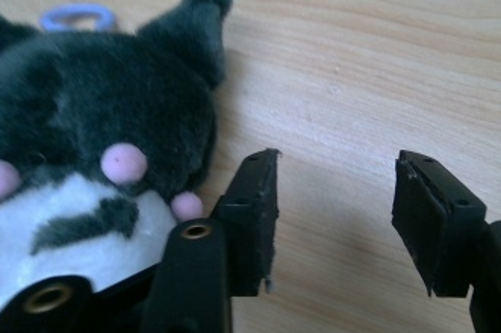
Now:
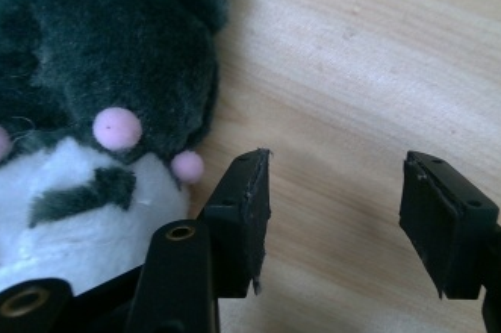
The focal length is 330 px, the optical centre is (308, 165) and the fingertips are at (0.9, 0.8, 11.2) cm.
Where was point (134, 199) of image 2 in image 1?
[137, 229]
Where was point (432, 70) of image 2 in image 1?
[409, 115]
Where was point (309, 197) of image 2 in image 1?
[304, 238]
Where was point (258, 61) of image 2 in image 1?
[251, 115]
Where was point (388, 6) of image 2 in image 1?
[364, 65]
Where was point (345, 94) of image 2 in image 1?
[333, 140]
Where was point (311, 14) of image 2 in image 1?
[297, 74]
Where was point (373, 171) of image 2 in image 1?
[364, 208]
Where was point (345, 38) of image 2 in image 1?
[330, 92]
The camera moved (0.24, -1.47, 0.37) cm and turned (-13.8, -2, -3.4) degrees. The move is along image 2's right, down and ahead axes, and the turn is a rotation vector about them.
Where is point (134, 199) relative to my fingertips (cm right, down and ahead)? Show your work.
In image 1: (137, 229)
Lens distortion: small
Corrected for the turn = (137, 229) rotated by (13.8, 2, 3.4) degrees = (153, 139)
Parallax in y = 139 − 199 = -60 px
Pixels from centre = 139 − 165 = -26 px
Depth = (focal length × move down − pixels from centre × move ahead) ÷ parallax = (330 × (-1.47) − (-26) × 0.37) ÷ (-60) = (-485.1 − (-9.62)) ÷ (-60) = -475.48 ÷ (-60) = 7.9 cm
Right of the camera = (x − centre x) × depth ÷ focal length = (134 − 308) × 7.9 ÷ 330 = -4.2 cm
Down from the camera = (y − centre y) × depth ÷ focal length = (199 − 165) × 7.9 ÷ 330 = 0.8 cm
Offset = (right, down, depth) − fingertips = (-4.2, 0.8, 7.9) − (0.9, 0.8, 11.2) = (-5.1, 0.0, -3.3) cm
Between the fingers? no
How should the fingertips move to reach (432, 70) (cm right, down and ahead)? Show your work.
In image 1: (409, 115)
Lens distortion: small
Corrected for the turn = (409, 115) rotated by (13.8, 2, 3.4) degrees = (435, 35)
Parallax in y = 35 − 70 = -35 px
Pixels from centre = 35 − 165 = -130 px
Depth = (focal length × move down − pixels from centre × move ahead) ÷ parallax = (330 × (-1.47) − (-130) × 0.37) ÷ (-35) = (-485.1 − (-48.1)) ÷ (-35) = -437 ÷ (-35) = 12.5 cm
Right of the camera = (x − centre x) × depth ÷ focal length = (432 − 308) × 12.5 ÷ 330 = 4.7 cm
Down from the camera = (y − centre y) × depth ÷ focal length = (70 − 165) × 12.5 ÷ 330 = -3.6 cm
Offset = (right, down, depth) − fingertips = (4.7, -3.6, 12.5) − (0.9, 0.8, 11.2) = (3.8, -4.4, 1.3) cm
Between the fingers? no
